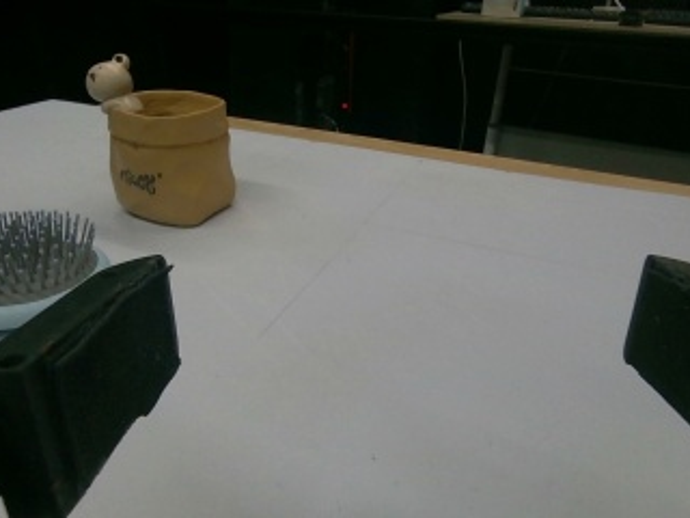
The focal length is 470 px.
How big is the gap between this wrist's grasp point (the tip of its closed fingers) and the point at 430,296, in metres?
0.150

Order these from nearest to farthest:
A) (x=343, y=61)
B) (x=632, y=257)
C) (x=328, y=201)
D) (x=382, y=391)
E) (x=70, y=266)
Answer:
(x=382, y=391) → (x=70, y=266) → (x=632, y=257) → (x=328, y=201) → (x=343, y=61)

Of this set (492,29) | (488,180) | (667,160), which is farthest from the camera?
(667,160)

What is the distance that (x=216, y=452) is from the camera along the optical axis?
0.175 meters

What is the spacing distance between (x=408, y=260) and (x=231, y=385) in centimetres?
13.6

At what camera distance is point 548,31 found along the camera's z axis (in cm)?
97.6

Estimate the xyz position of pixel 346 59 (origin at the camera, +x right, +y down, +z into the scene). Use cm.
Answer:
(0.7, -86.0, 201.5)

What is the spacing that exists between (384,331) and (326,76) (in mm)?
1961

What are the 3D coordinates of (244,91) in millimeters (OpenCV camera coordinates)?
(-315, -529, 1490)

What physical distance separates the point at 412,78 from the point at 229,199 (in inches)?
59.67

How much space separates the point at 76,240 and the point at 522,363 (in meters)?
0.231

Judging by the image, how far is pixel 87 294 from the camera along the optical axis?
2.98 inches

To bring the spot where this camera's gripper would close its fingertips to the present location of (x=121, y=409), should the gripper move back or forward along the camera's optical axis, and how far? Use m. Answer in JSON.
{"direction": "back", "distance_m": 0.035}

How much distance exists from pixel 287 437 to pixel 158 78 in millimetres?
1539

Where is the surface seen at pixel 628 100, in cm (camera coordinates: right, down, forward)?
(93.9, -52.5, 150.8)

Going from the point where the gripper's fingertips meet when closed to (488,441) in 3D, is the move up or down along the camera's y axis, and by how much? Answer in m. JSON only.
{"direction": "down", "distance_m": 0.064}

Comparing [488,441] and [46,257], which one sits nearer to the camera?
[488,441]

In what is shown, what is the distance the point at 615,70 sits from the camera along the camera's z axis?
1.492 metres

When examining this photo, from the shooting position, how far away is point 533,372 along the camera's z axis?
0.208 meters

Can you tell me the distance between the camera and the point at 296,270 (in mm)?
281

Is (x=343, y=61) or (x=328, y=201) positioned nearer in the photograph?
(x=328, y=201)

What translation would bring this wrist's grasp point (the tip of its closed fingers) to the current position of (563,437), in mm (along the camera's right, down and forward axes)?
(72, 63, 67)

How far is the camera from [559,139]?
1.604 metres

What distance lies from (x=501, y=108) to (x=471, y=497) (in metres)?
1.655

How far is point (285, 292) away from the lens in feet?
0.860

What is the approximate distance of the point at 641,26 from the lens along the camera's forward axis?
3.459ft

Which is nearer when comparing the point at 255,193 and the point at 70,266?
the point at 70,266
